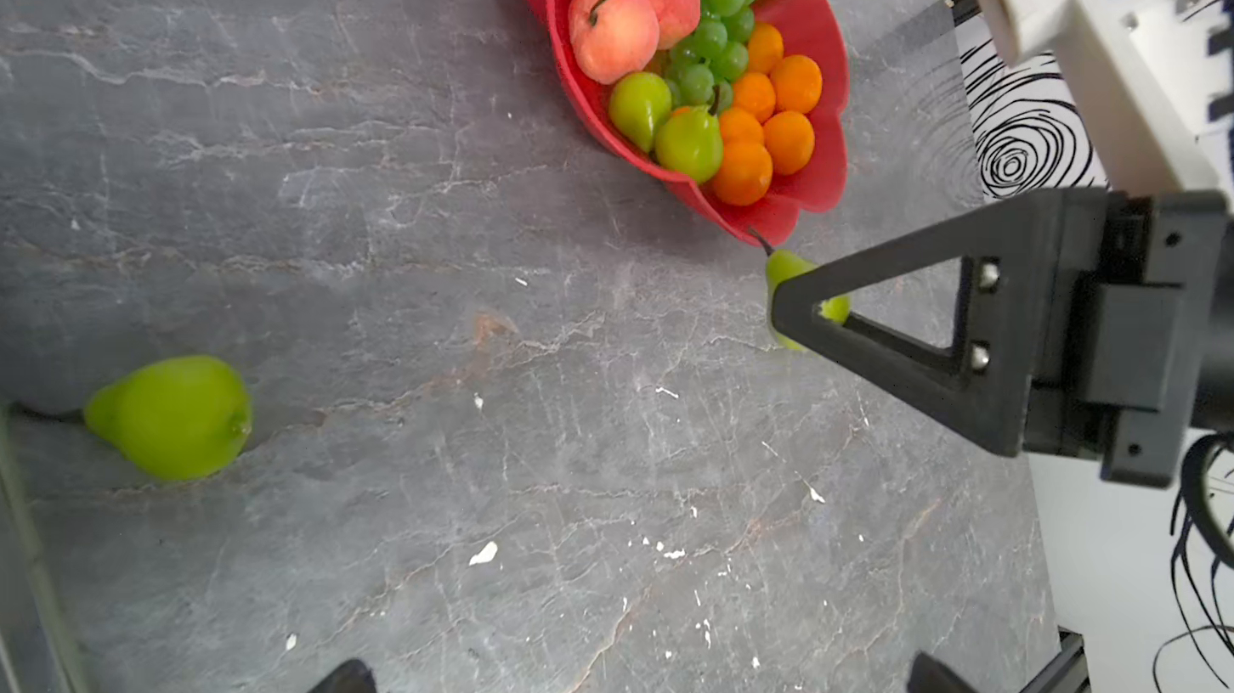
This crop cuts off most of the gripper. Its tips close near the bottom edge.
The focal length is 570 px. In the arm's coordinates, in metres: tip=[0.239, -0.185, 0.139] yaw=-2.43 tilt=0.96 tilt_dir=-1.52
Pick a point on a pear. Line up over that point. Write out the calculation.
Pear: pixel (176, 412)
Where the gripper would land: (383, 593)
Gap right in the picture ~ -0.063 m
Gap up in the picture ~ 0.048 m
Picture right, in the arm's axes = (cos(yaw), sin(yaw)) = (cos(-2.43), sin(-2.43)) = (-0.757, -0.653)
Picture up, in the arm's axes = (-sin(yaw), cos(yaw)) = (0.653, -0.757)
Move = gap right * picture right + gap up * picture up = -0.063 * (-0.757, -0.653) + 0.048 * (0.653, -0.757) = (0.079, 0.005) m
New position = tip + move = (0.239, -0.185) + (0.079, 0.005) = (0.318, -0.180) m
Distance to move = sqrt(0.079**2 + 0.005**2) = 0.079 m
Lined up before the move (within 0.02 m)? 0.079 >= 0.02, so no
